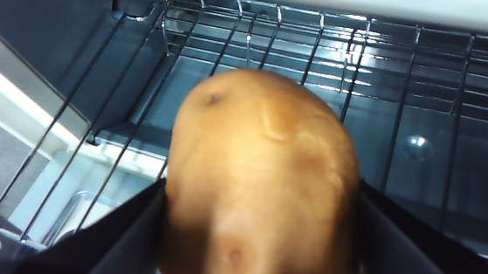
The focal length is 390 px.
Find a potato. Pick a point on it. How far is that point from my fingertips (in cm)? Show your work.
Where the fingertips would meet: at (265, 188), depth ~ 13.4 cm
Potato: at (263, 187), depth ~ 9.6 cm
Forward = object depth - fingertip depth = 9.6 - 13.4 = -3.8 cm
Right of the fingertips ~ 0.0 cm
Down from the fingertips ~ -0.8 cm
Distance = sqrt(forward**2 + right**2 + down**2) = sqrt((-3.8)**2 + 0.0**2 + (-0.8)**2) = 3.9 cm
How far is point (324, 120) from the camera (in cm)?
11.1
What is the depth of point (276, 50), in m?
0.295
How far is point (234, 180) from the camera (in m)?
0.097
